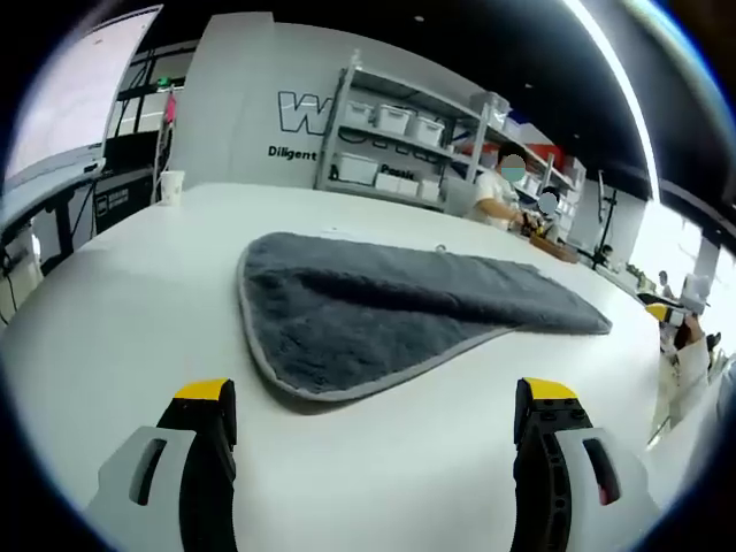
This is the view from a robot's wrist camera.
the grey towel at (391, 316) observed depth: 9 inches
point (435, 409) depth from viewpoint: 6 inches
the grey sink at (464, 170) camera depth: can't see any grey sink
point (245, 91) range from camera: 67 inches
